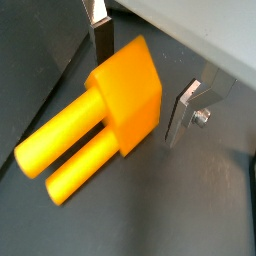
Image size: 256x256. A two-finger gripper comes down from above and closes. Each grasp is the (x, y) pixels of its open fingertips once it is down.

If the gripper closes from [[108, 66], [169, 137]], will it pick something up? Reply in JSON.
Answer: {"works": true}

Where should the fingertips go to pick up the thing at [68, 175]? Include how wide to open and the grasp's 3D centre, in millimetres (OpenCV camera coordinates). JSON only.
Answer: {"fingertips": [[75, 84], [118, 175]], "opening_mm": 83, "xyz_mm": [-26, -4, 131]}

